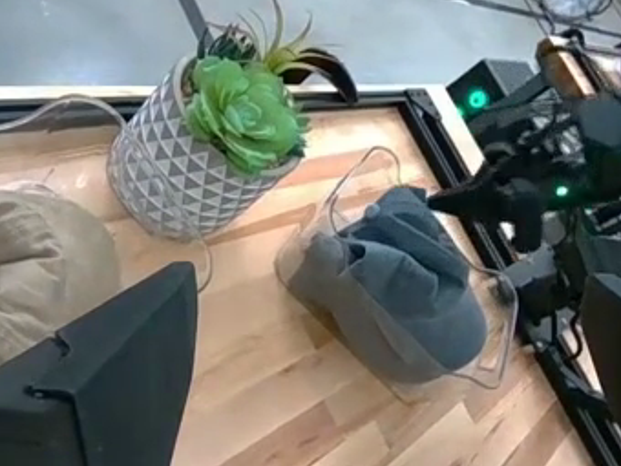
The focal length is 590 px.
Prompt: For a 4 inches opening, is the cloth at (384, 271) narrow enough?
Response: nope

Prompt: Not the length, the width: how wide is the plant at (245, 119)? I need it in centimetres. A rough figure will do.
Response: 10 centimetres

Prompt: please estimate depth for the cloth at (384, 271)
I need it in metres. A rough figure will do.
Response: 0.57 metres

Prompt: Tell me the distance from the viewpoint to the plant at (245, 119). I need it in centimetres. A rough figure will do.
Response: 47 centimetres

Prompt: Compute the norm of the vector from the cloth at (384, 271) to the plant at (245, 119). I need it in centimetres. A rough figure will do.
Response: 20 centimetres

